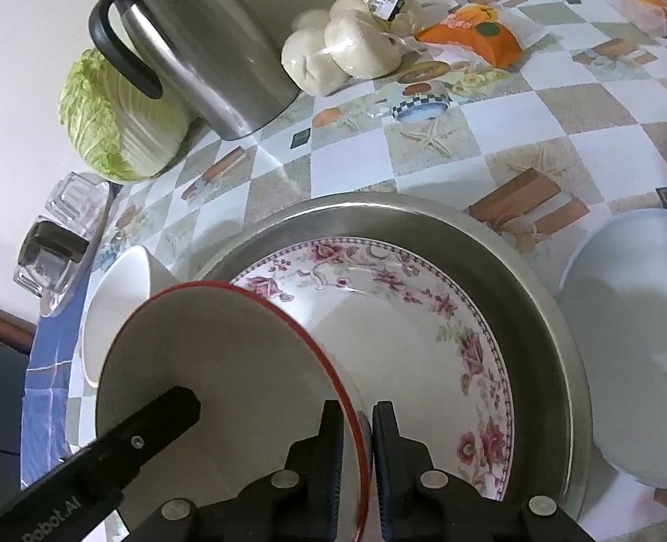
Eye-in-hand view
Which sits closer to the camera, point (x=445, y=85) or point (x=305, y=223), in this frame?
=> point (x=305, y=223)
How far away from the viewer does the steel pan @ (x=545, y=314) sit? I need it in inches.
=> around 4.2 in
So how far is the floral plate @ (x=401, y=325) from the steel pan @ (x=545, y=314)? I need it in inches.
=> around 2.7 in
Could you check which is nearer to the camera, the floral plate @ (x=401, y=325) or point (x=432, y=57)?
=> the floral plate @ (x=401, y=325)
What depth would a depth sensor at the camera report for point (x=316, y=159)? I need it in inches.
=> around 11.6 in
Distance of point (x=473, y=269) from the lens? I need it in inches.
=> around 5.2 in
